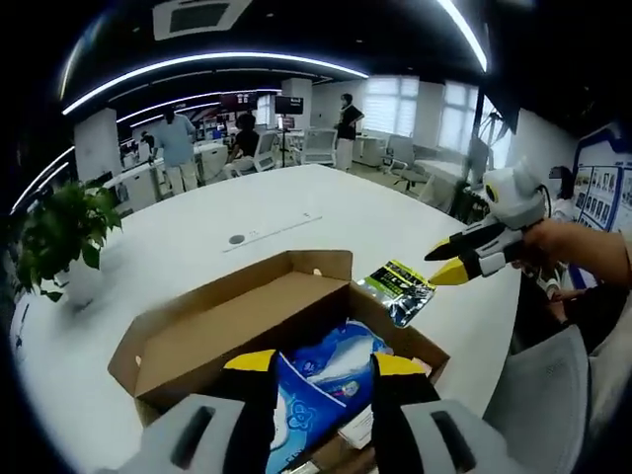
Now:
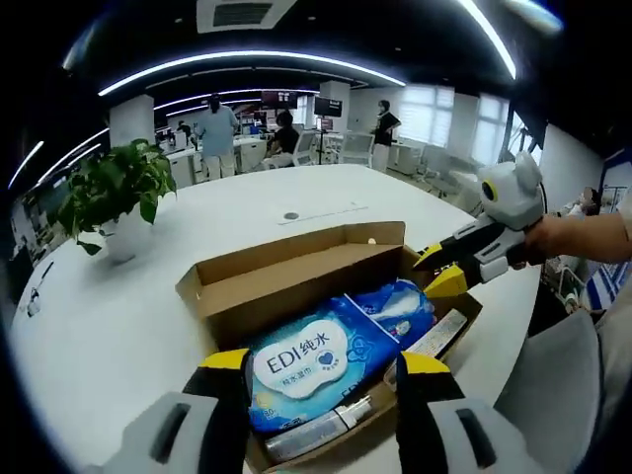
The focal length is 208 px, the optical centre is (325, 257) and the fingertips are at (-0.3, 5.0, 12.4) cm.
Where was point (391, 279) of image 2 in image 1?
[339, 323]
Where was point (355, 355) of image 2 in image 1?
[297, 421]
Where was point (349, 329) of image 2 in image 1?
[288, 394]
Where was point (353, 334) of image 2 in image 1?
[292, 399]
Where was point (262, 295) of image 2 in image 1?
[198, 365]
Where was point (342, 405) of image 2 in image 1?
[287, 469]
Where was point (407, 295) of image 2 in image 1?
[358, 342]
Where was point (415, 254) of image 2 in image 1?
[363, 292]
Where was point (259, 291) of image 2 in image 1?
[197, 356]
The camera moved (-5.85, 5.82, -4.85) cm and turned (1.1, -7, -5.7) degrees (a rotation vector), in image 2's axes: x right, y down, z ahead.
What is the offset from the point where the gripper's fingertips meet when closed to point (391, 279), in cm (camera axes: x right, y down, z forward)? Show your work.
Same point in image 1: (339, 323)
Lens distortion: small
Corrected for the turn = (339, 323) rotated by (-1.1, 7, 5.7) degrees = (358, 331)
Shift in y = 331 - 279 = 52 px
Pixels from centre = 331 - 257 = 74 px
Depth = (focal length * move down - pixels from centre * move ahead) / shift = (208 * 5.82 - 74 * (-4.85)) / 52 = (1210.56 - (-358.9)) / 52 = 1569.46 / 52 = 30.2 cm
Right of the camera ≈ 9.9 cm
Down from the camera ≈ 3.4 cm
Offset = (right, down, depth) - fingertips = (9.9, 3.4, 30.2) - (-0.3, 5.0, 12.4) = (10.2, -1.6, 17.8) cm
Would the fingertips close on that exact spot? no
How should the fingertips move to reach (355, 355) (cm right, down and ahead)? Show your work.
Same point in image 1: (297, 421)
Lens distortion: too large to triangulate
Depth ≈ 20.7 cm
Right of the camera ≈ 3.3 cm
Down from the camera ≈ 10.6 cm
Offset = (right, down, depth) - fingertips = (3.3, 10.6, 20.7) - (-0.3, 5.0, 12.4) = (3.6, 5.6, 8.3) cm
Would the fingertips close on that exact spot? no
